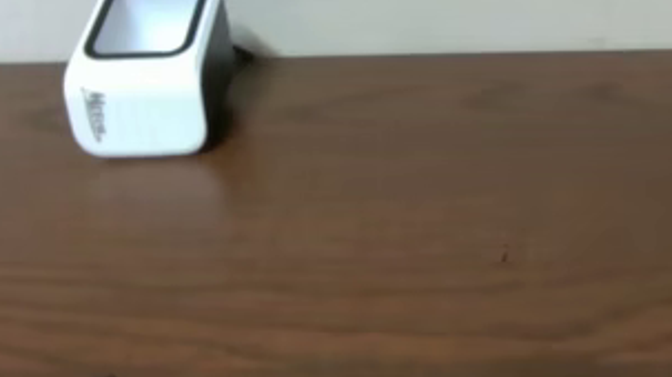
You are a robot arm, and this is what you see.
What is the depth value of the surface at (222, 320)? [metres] about 0.364 m
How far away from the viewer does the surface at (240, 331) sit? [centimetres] about 35.6 cm
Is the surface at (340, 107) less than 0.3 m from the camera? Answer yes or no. no
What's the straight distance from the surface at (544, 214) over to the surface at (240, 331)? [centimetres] about 17.6 cm
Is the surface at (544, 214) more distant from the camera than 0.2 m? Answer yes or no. yes
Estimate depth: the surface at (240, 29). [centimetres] about 61.0 cm
